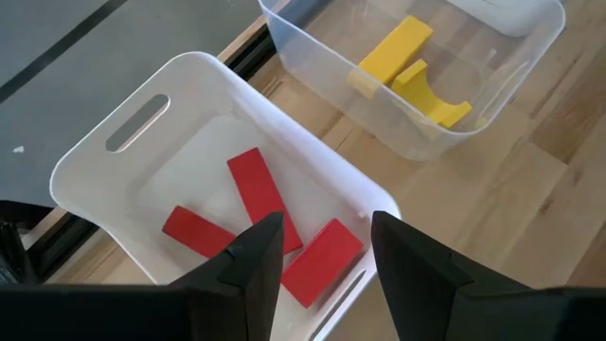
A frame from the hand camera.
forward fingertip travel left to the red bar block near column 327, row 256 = 9.0 cm
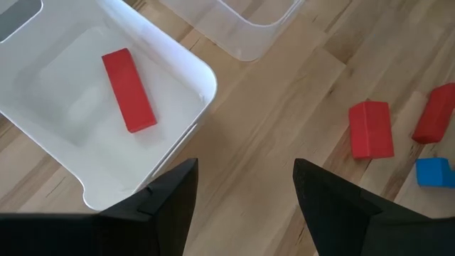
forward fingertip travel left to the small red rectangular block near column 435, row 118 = 15.2 cm
